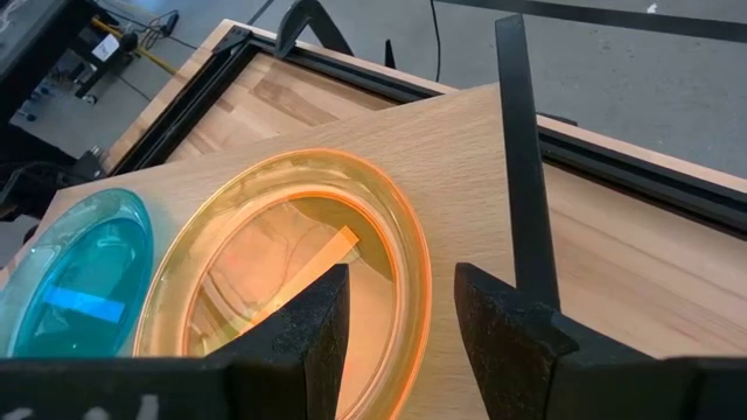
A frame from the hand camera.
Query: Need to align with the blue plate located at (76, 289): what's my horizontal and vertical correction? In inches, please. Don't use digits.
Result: left by nine inches, down by four inches
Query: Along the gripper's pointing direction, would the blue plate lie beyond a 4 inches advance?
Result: yes
